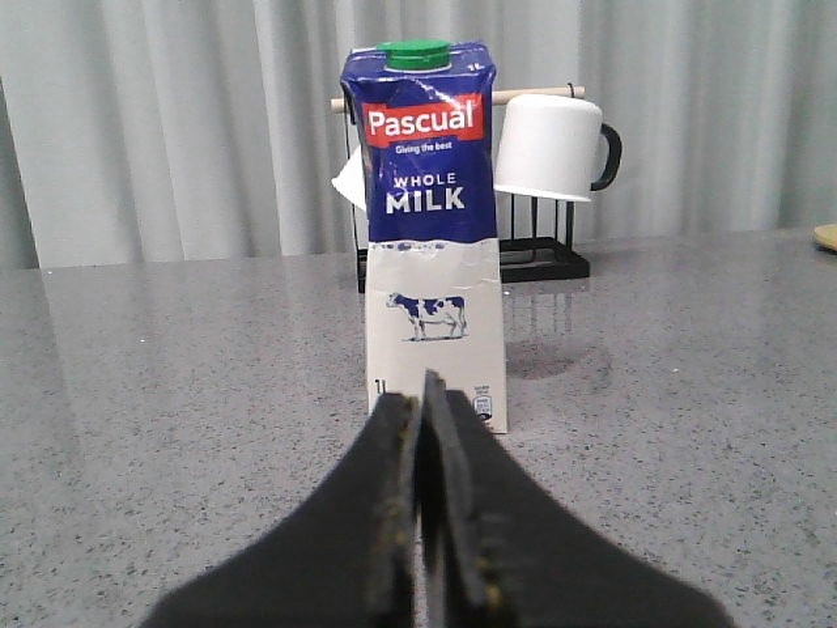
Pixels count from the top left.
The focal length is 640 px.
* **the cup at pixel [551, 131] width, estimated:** 86 mm
